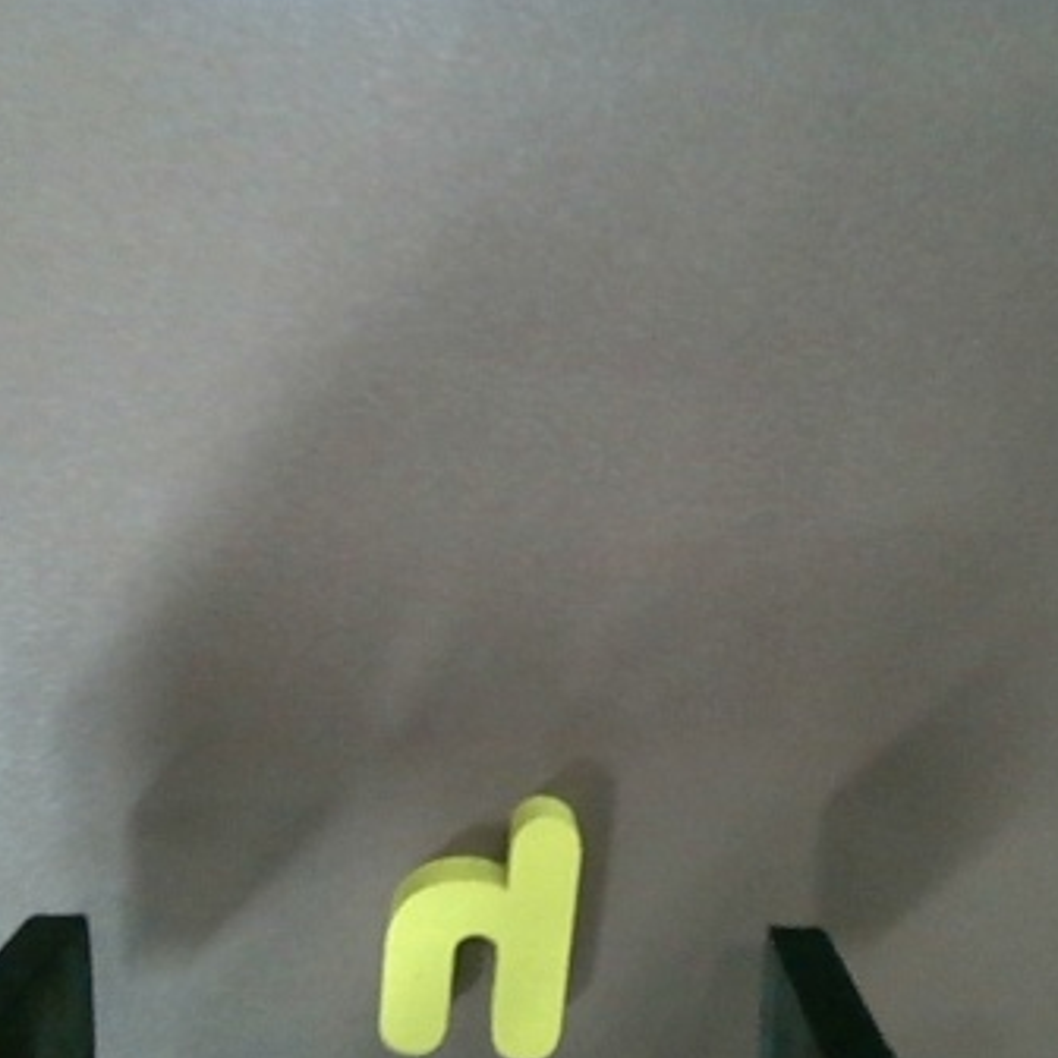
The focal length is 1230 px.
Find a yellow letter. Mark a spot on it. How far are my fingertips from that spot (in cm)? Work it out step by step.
Where the fingertips would meet: pixel (427, 991), depth: about 16.4 cm
Yellow letter: pixel (455, 902), depth: about 14.8 cm
Ahead = object depth - fingertip depth = 14.8 - 16.4 = -1.6 cm
Right of the fingertips: about 0.4 cm
Down from the fingertips: about -1.7 cm
Straight-line distance = sqrt(ahead^2 + right^2 + down^2) = sqrt((-1.6)^2 + 0.4^2 + (-1.7)^2) = 2.4 cm
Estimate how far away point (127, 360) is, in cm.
14.3
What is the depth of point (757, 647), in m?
0.15
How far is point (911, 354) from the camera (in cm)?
14.3
